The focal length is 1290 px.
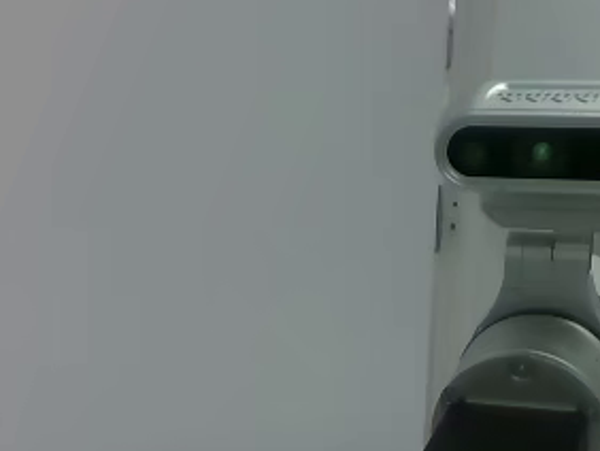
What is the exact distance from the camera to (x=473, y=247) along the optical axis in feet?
2.712

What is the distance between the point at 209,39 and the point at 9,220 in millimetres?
171

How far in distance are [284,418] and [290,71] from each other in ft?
0.719

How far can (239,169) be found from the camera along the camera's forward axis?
0.809m

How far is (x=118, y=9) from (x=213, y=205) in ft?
0.429

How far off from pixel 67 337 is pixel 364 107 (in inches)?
9.45

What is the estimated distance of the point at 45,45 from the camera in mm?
809

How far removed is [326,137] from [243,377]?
0.532ft

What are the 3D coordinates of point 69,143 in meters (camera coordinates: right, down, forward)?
(-0.143, -0.051, 0.815)

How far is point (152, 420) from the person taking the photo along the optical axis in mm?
834

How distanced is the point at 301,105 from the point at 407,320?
14.9 cm

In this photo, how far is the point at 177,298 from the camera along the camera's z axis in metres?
0.822

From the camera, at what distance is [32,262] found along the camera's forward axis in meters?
0.827

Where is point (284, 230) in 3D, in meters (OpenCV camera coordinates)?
(-0.010, 0.003, 0.812)

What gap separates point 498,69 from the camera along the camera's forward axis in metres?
0.821

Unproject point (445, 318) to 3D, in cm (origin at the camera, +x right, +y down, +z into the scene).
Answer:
(9.4, 5.9, 83.0)

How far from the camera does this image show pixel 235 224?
0.814m

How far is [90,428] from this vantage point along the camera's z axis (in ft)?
2.750
